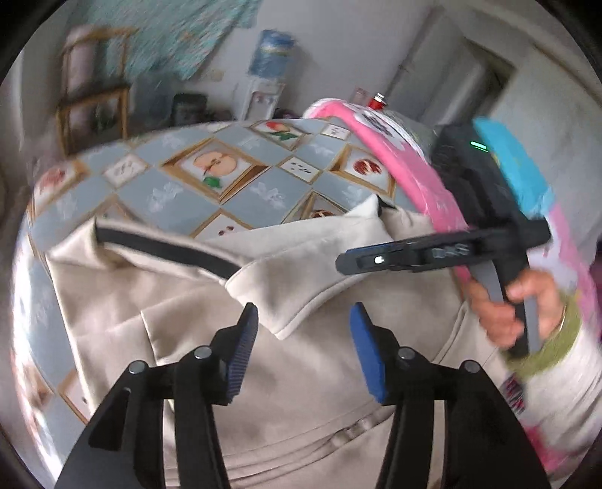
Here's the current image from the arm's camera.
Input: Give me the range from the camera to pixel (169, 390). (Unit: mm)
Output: About 62 millimeters.
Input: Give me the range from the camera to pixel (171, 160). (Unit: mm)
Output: About 290 millimeters.
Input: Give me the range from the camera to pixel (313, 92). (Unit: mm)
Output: About 1678 millimeters.
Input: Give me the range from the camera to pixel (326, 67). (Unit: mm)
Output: About 1500 millimeters.
